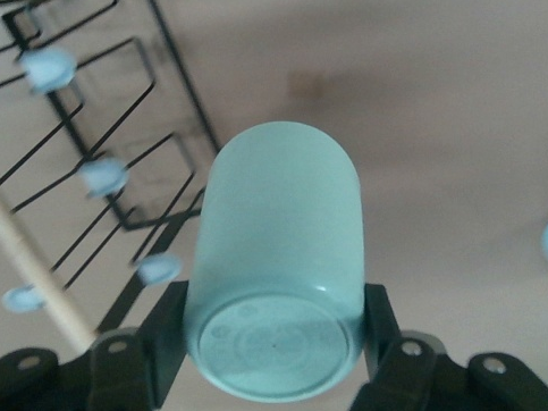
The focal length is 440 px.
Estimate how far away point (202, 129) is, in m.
0.402
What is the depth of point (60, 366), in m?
0.112
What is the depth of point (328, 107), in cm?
38.4
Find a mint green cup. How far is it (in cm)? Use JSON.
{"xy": [275, 307], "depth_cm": 12.4}
